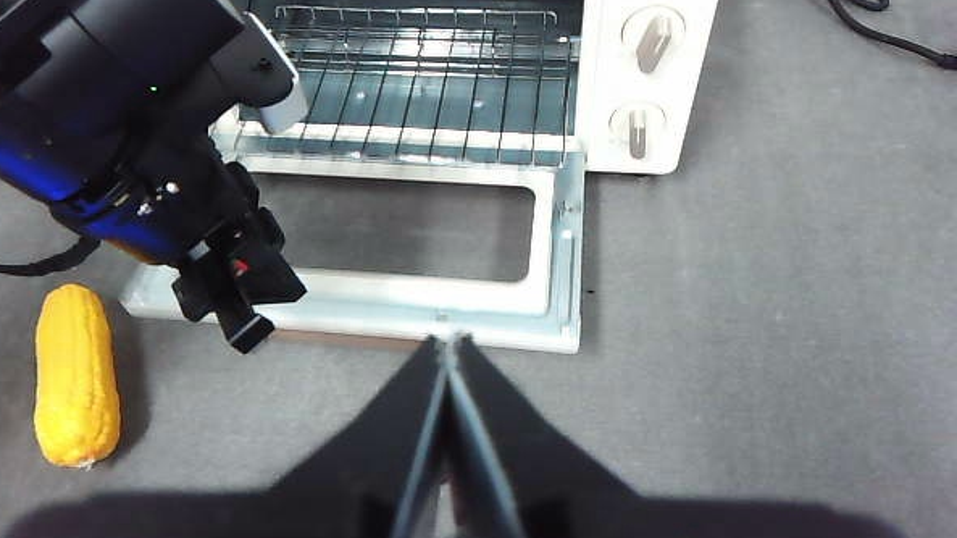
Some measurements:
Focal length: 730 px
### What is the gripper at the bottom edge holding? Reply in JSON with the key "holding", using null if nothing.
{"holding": null}

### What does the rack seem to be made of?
The rack seems to be made of metal wire.

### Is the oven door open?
Yes, it's open.

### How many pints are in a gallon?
There are 8 pints in a gallon.

### What's the distance from the claw tips to the corn cob @ (78, 375), in cm?
About 39.0 cm

